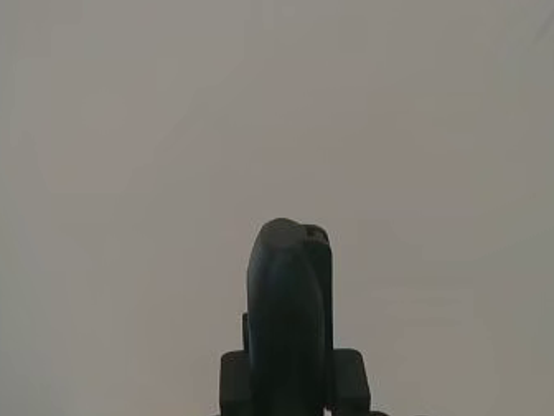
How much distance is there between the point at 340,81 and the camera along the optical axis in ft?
2.017

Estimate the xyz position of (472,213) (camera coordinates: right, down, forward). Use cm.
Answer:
(17.7, 0.6, 59.0)

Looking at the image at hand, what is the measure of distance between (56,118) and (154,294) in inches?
9.60

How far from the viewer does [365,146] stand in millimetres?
615

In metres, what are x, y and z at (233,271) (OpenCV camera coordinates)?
(-0.049, 0.071, 0.722)

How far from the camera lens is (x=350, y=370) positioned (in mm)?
161

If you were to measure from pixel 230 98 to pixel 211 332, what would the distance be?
277 mm

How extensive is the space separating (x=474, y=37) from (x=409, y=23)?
0.057 m

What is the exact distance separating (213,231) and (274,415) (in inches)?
22.37

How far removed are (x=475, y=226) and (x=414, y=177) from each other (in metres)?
0.071

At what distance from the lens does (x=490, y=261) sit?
23.48 inches

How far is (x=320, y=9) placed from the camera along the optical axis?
60.7cm

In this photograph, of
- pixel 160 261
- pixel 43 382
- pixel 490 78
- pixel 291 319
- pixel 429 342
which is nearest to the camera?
pixel 291 319

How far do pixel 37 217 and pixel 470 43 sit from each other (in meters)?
0.579

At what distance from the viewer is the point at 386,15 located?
1.910ft

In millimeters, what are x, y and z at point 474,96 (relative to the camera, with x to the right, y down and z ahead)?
(169, -95, 564)

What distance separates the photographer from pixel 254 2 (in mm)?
633

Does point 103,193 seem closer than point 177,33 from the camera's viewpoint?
No

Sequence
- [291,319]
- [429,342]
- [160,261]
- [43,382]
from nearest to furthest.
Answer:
1. [291,319]
2. [429,342]
3. [160,261]
4. [43,382]

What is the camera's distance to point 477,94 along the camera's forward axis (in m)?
0.563

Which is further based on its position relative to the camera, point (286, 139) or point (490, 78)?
point (286, 139)

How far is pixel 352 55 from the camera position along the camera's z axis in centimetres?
60.4

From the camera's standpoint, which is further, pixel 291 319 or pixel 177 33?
pixel 177 33
